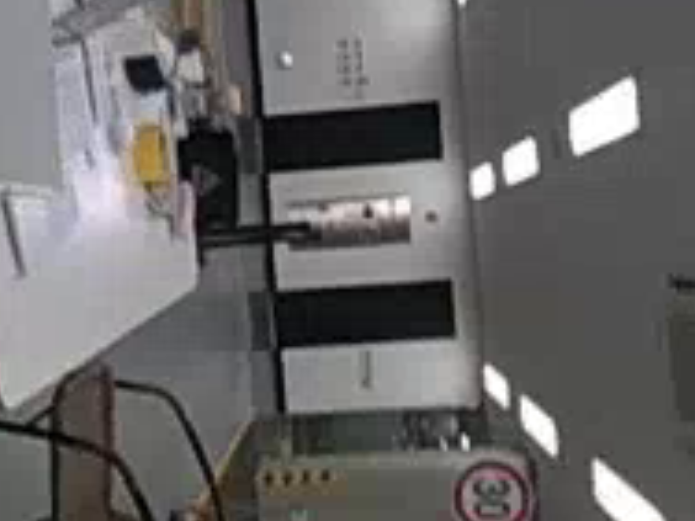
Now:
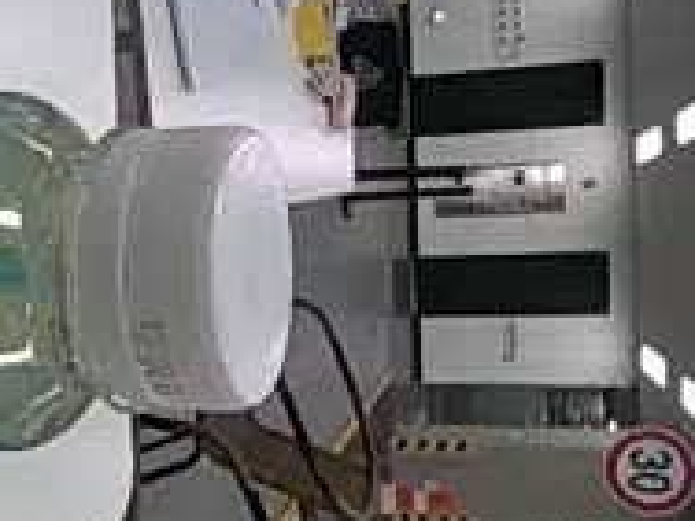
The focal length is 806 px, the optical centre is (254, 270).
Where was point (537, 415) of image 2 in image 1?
[397, 436]
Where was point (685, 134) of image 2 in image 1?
[512, 174]
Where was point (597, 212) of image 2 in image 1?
[439, 242]
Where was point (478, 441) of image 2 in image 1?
[340, 470]
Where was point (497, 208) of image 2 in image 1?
[347, 241]
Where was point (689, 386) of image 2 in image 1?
[527, 406]
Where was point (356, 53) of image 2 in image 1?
[195, 161]
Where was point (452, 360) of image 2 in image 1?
[312, 390]
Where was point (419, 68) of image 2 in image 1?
[270, 109]
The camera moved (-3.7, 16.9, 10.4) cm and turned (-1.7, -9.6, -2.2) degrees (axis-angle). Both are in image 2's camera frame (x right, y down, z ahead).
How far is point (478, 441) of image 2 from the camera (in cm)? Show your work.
In image 1: (340, 470)
Lens distortion: small
With the camera's turn undone = (340, 470) rotated by (1.7, 9.6, 2.2) degrees = (472, 457)
Parallax in y = 457 - 441 = 16 px
Pixels from centre = 457 - 270 = 187 px
Depth = (focal length * move down - pixels from centre * move ahead) / parallax = (806 * 16.9 - 187 * 10.4) / 16 = (13621.4 - 1944.8) / 16 = 11676.6 / 16 = 729.8 cm
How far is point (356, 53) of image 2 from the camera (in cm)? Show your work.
In image 1: (195, 161)
Lens distortion: small
With the camera's turn undone = (195, 161) rotated by (1.7, 9.6, 2.2) degrees = (335, 137)
Parallax in y = 137 - 53 = 84 px
Pixels from centre = 137 - 270 = -133 px
Depth = (focal length * move down - pixels from centre * move ahead) / parallax = (806 * 16.9 - (-133) * 10.4) / 84 = (13621.4 - (-1383.2)) / 84 = 15004.6 / 84 = 178.6 cm
